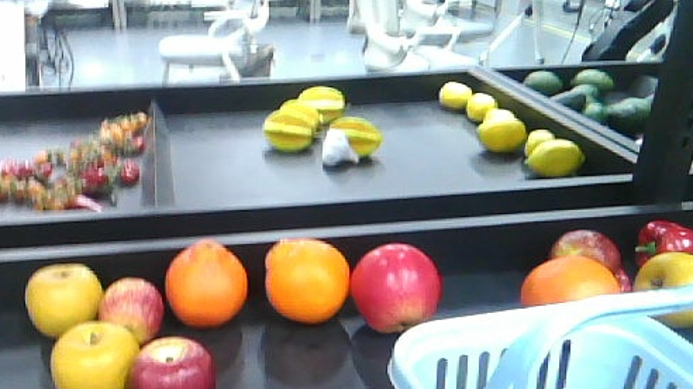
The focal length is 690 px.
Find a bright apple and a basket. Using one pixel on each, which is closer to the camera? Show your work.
Bright apple: at (396, 282), depth ~ 70.7 cm
Basket: at (581, 382), depth ~ 51.4 cm
Depths: 51.4 < 70.7
Closer: basket
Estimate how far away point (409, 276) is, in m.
0.708
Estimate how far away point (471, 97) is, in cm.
144.2
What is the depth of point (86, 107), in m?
1.477
